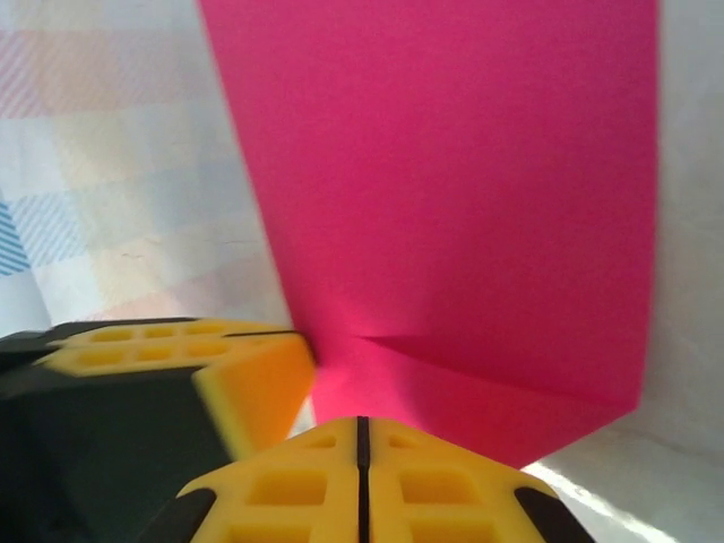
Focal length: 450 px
The surface at (x=130, y=144) vs the surface at (x=17, y=369): is the first one farther from the camera?
A) Yes
B) No
Answer: A
Which is farther away in this picture, the surface at (x=255, y=488) or the surface at (x=102, y=149)?
A) the surface at (x=102, y=149)
B) the surface at (x=255, y=488)
Answer: A
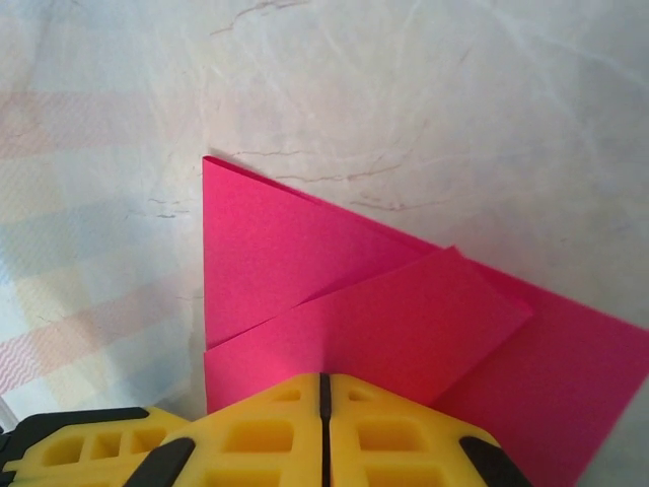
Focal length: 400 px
The surface at (x=238, y=31) vs the surface at (x=182, y=335): is the first one farther from the camera?
A) Yes
B) No
Answer: B
Which is farther away in this picture, the surface at (x=405, y=140) or the surface at (x=126, y=387)?
A) the surface at (x=405, y=140)
B) the surface at (x=126, y=387)
Answer: B
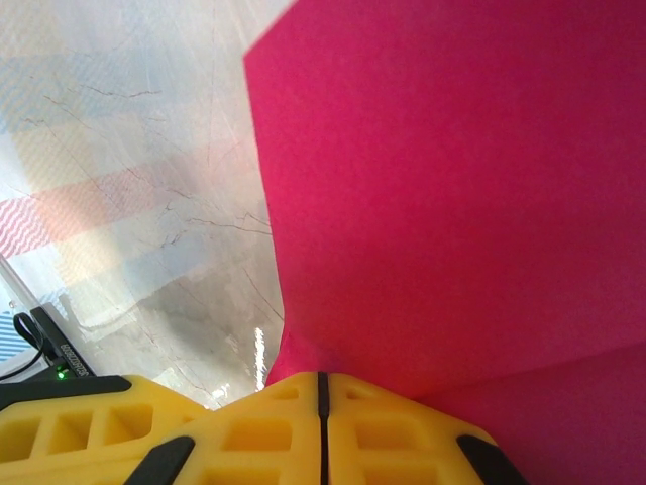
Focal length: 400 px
The surface at (x=564, y=366) vs the surface at (x=89, y=347): is the first one farther from the camera?
A) No
B) Yes
Answer: A
Which is farther away in this picture, the surface at (x=67, y=424) or the surface at (x=25, y=186)?
A) the surface at (x=25, y=186)
B) the surface at (x=67, y=424)
Answer: A
